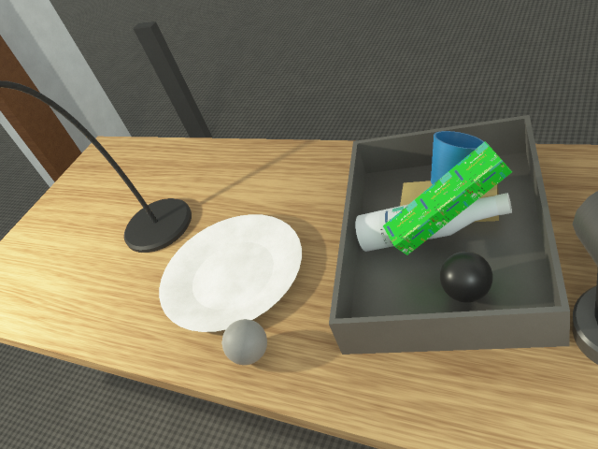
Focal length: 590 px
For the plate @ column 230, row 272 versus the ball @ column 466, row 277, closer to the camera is the ball.
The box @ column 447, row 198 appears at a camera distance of 82.5 cm.
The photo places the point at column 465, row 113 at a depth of 215.6 cm.
